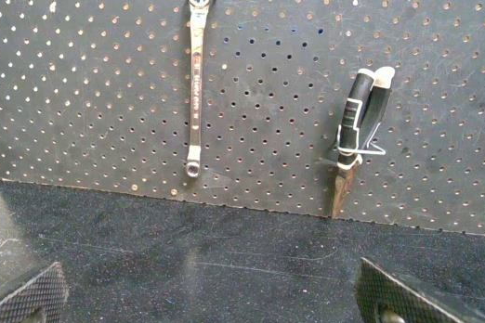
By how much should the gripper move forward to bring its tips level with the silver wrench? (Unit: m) 0.250
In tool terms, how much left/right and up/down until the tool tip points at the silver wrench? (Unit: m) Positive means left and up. 0.022, 0.063
